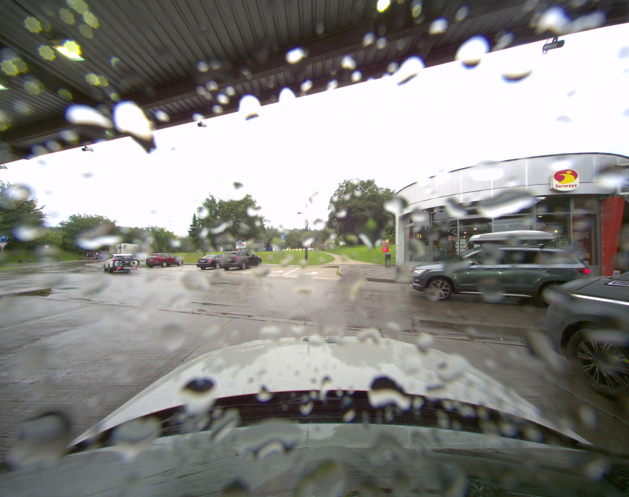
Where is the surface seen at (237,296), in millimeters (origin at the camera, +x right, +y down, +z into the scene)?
(-2699, 1626, 7818)

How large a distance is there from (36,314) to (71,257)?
65.3 metres

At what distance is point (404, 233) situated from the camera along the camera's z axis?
55.1 feet

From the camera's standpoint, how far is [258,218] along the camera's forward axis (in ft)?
182

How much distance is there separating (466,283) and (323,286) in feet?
16.3

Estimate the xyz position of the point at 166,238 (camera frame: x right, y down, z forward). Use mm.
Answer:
(-46964, -2696, 72592)

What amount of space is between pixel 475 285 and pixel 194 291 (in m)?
9.60

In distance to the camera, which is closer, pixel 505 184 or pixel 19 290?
pixel 19 290

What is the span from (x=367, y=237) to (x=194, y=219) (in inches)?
1395

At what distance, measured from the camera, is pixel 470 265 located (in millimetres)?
6666

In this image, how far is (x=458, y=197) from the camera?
12304 millimetres

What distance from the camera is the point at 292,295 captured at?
788cm

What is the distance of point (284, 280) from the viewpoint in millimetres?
12103

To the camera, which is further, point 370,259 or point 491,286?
point 370,259

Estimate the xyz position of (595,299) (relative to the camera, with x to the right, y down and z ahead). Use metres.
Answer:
(2.88, 0.53, 2.45)

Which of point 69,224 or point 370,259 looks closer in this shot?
point 370,259

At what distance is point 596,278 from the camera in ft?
8.21

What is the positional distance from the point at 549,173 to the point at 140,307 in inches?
645

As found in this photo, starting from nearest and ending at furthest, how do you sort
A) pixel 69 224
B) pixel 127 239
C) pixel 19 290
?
pixel 19 290, pixel 69 224, pixel 127 239

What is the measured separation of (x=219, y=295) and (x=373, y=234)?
36550mm

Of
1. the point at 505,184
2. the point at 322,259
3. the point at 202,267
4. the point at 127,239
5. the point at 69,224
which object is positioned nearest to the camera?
the point at 505,184

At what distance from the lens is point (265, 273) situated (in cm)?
1628

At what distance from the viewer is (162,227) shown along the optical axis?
78042 mm
